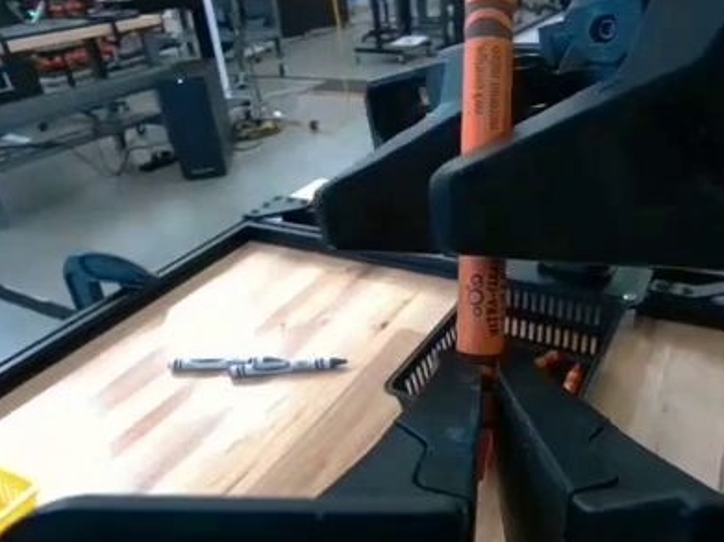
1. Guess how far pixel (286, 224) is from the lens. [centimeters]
Estimated at 68.2 cm.
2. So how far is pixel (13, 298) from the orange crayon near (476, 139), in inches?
Just about 111.6 in.
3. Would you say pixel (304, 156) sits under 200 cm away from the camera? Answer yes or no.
No.
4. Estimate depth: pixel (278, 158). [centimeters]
Its depth is about 378.6 cm.
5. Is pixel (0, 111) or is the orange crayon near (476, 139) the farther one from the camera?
Pixel (0, 111), by depth.
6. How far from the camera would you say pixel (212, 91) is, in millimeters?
It's 3481 mm away.
